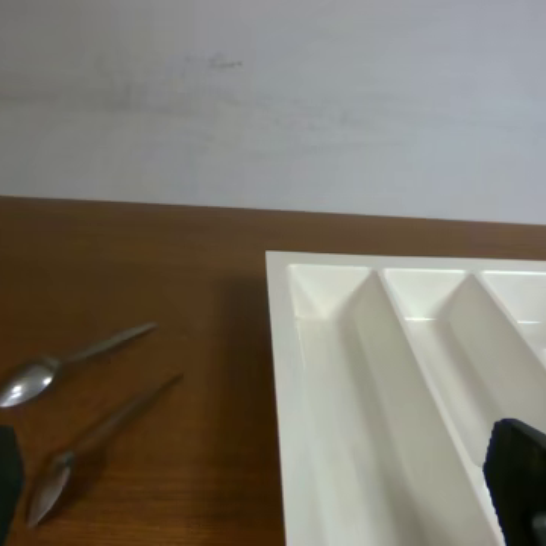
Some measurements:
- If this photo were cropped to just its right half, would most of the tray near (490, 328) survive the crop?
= yes
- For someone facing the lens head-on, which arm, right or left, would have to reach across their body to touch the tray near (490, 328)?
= right
